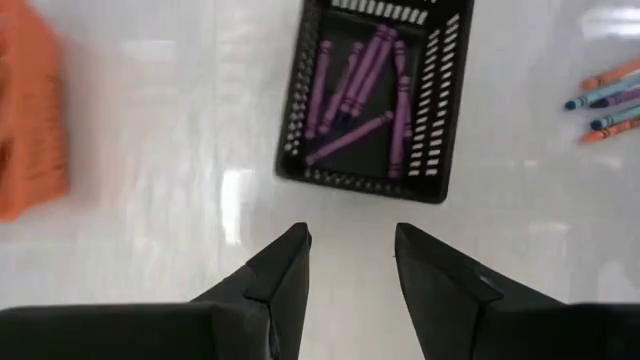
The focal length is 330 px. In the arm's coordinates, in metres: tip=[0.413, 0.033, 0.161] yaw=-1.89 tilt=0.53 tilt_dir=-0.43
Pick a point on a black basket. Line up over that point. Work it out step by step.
Black basket: at (432, 21)
Where the gripper would land: (325, 239)
Offset right in the image ≈ 0.082 m
Offset up in the image ≈ 0.166 m
Image right, in the arm's axes = (cos(yaw), sin(yaw)) = (cos(-1.89), sin(-1.89)) = (-0.314, -0.949)
Image up, in the arm's axes = (-sin(yaw), cos(yaw)) = (0.949, -0.314)
Move = offset right × image right + offset up × image up = 0.082 × (-0.314, -0.949) + 0.166 × (0.949, -0.314) = (0.132, -0.130) m
New position = tip + move = (0.413, 0.033) + (0.132, -0.130) = (0.545, -0.097) m
Length of the move = √(0.132² + (-0.130)²) = 0.185 m
Lined up before the move (within 0.02 m)? 0.185 ≥ 0.02, so no
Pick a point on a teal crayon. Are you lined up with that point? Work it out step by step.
Teal crayon: at (610, 90)
Where the gripper would land: (325, 239)
Offset right in the image ≈ 0.245 m
Offset up in the image ≈ 0.124 m
Image right, in the arm's axes = (cos(yaw), sin(yaw)) = (cos(-1.89), sin(-1.89)) = (-0.314, -0.949)
Image up, in the arm's axes = (-sin(yaw), cos(yaw)) = (0.949, -0.314)
Move = offset right × image right + offset up × image up = 0.245 × (-0.314, -0.949) + 0.124 × (0.949, -0.314) = (0.041, -0.271) m
New position = tip + move = (0.413, 0.033) + (0.041, -0.271) = (0.454, -0.238) m
Length of the move = √(0.041² + (-0.271)²) = 0.274 m
Lined up (within 0.02 m)? 0.274 ≥ 0.02, so no
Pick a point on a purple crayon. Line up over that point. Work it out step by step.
Purple crayon: at (352, 136)
Where the gripper would land: (325, 239)
Offset right in the image ≈ 0.020 m
Offset up in the image ≈ 0.078 m
Image right, in the arm's axes = (cos(yaw), sin(yaw)) = (cos(-1.89), sin(-1.89)) = (-0.314, -0.949)
Image up, in the arm's axes = (-sin(yaw), cos(yaw)) = (0.949, -0.314)
Move = offset right × image right + offset up × image up = 0.020 × (-0.314, -0.949) + 0.078 × (0.949, -0.314) = (0.068, -0.043) m
New position = tip + move = (0.413, 0.033) + (0.068, -0.043) = (0.481, -0.010) m
Length of the move = √(0.068² + (-0.043)²) = 0.080 m
Lined up before the move (within 0.02 m)? 0.080 ≥ 0.02, so no
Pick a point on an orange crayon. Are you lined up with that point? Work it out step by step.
Orange crayon: at (612, 131)
Where the gripper would land: (325, 239)
Offset right in the image ≈ 0.245 m
Offset up in the image ≈ 0.090 m
Image right, in the arm's axes = (cos(yaw), sin(yaw)) = (cos(-1.89), sin(-1.89)) = (-0.314, -0.949)
Image up, in the arm's axes = (-sin(yaw), cos(yaw)) = (0.949, -0.314)
Move = offset right × image right + offset up × image up = 0.245 × (-0.314, -0.949) + 0.090 × (0.949, -0.314) = (0.008, -0.261) m
New position = tip + move = (0.413, 0.033) + (0.008, -0.261) = (0.421, -0.228) m
Length of the move = √(0.008² + (-0.261)²) = 0.261 m
Lined up (within 0.02 m)? 0.261 ≥ 0.02, so no
